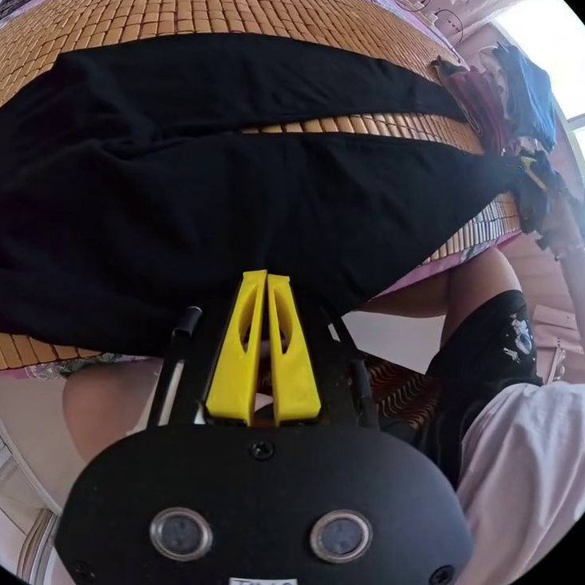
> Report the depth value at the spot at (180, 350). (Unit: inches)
3.0 in
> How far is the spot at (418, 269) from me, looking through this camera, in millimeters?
264 mm
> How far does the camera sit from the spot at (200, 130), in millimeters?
146 mm
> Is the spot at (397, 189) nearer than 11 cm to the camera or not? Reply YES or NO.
NO
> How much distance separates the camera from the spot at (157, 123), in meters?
0.126 m
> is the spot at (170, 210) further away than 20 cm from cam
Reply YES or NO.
NO
